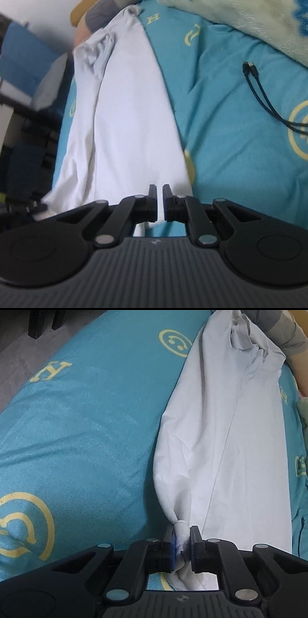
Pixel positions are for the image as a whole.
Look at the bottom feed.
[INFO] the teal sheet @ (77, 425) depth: 0.227 metres
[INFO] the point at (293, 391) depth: 0.554 metres
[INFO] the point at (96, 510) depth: 0.207 metres
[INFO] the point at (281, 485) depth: 0.349 metres
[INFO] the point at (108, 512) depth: 0.212 metres
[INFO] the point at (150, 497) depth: 0.237 metres
